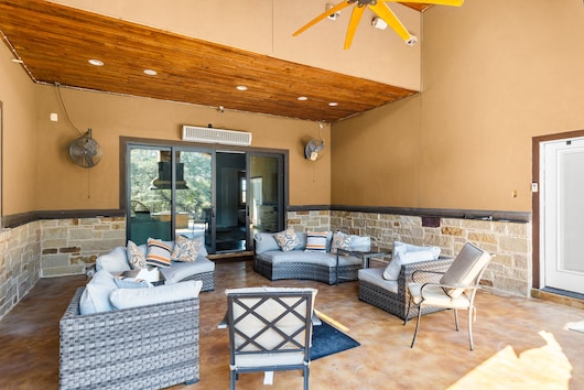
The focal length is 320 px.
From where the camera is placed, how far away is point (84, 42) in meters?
3.90

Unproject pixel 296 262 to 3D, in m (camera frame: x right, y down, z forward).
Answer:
(0.09, 1.08, 5.14)

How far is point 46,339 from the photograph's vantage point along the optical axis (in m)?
3.14

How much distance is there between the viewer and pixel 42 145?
17.8 ft

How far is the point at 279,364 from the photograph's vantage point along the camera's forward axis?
189cm

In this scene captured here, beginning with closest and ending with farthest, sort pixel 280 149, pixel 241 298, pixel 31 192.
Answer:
pixel 241 298 < pixel 31 192 < pixel 280 149

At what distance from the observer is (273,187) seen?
751cm

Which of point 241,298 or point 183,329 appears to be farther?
point 183,329

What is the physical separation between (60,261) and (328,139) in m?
5.88

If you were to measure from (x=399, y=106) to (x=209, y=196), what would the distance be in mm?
4114

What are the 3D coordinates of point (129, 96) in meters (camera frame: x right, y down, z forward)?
(-2.92, -1.78, 5.99)

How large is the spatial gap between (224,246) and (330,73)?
4.11m

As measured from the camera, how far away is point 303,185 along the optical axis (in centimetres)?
768

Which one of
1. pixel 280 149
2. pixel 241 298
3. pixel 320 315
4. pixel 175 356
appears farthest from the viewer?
pixel 280 149

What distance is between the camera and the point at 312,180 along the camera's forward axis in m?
7.80

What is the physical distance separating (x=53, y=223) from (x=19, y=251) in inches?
50.8

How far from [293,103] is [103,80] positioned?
3.19 m

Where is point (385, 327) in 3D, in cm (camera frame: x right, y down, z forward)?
(96, 136, 327)

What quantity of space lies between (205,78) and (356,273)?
3.84 meters

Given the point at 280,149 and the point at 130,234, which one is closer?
the point at 130,234

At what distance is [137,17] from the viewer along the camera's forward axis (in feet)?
11.4

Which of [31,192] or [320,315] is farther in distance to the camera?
[31,192]

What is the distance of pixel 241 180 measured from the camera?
23.3ft
